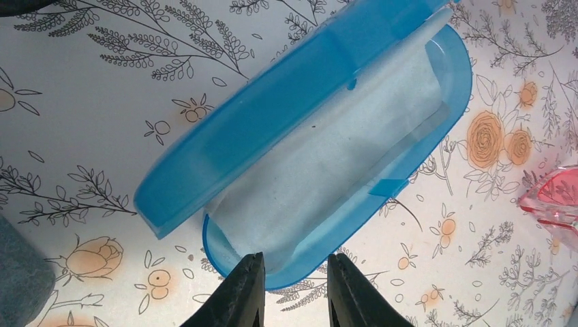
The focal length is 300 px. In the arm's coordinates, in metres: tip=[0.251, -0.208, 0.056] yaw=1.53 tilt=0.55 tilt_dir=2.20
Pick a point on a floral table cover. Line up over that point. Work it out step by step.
Floral table cover: at (121, 68)
Where the gripper would land: (252, 227)
Offset right in the image ≈ -0.050 m
Offset up in the image ≈ 0.070 m
Image right, in the arm's axes = (cos(yaw), sin(yaw)) = (cos(1.53), sin(1.53)) = (0.041, 0.999)
Image up, in the arm's axes = (-sin(yaw), cos(yaw)) = (-0.999, 0.041)
Move = offset right × image right + offset up × image up = -0.050 × (0.041, 0.999) + 0.070 × (-0.999, 0.041) = (-0.072, -0.047) m
Target = tip + move = (0.251, -0.208) + (-0.072, -0.047) = (0.179, -0.255) m
Distance to move = √((-0.072)² + (-0.047)²) = 0.086 m
Lined up to begin with (within 0.02 m)? 0.086 ≥ 0.02, so no
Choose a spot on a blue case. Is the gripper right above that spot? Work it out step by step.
Blue case: at (205, 160)
Where the gripper would land: (252, 227)
Offset right in the image ≈ -0.030 m
Offset up in the image ≈ 0.039 m
Image right, in the arm's axes = (cos(yaw), sin(yaw)) = (cos(1.53), sin(1.53)) = (0.041, 0.999)
Image up, in the arm's axes = (-sin(yaw), cos(yaw)) = (-0.999, 0.041)
Move = offset right × image right + offset up × image up = -0.030 × (0.041, 0.999) + 0.039 × (-0.999, 0.041) = (-0.040, -0.028) m
Target = tip + move = (0.251, -0.208) + (-0.040, -0.028) = (0.211, -0.236) m
Distance to move = √((-0.040)² + (-0.028)²) = 0.049 m
Lined up (within 0.02 m)? 0.049 ≥ 0.02, so no
